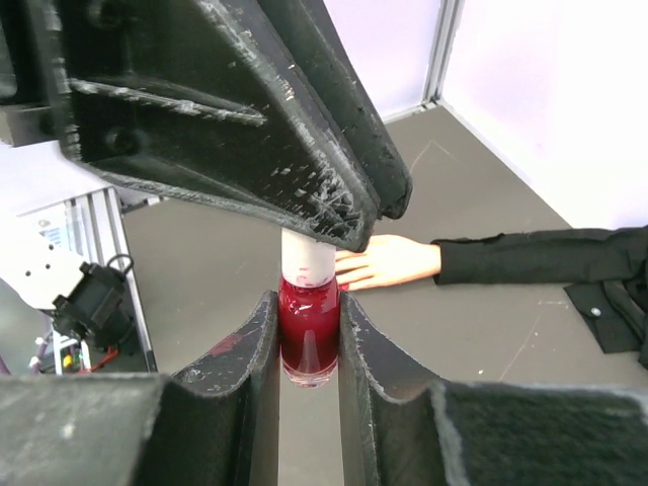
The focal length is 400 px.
Which is at a greater distance from the camera, the spot at pixel [281, 419] or the spot at pixel [514, 280]?
Probably the spot at pixel [514, 280].

If I'm looking through this camera, how far away is the spot at pixel [117, 209]?
72.7 cm or so.

Any idea how far the spot at pixel [117, 209] is from the spot at pixel [313, 200]?
Just about 74.1 cm.

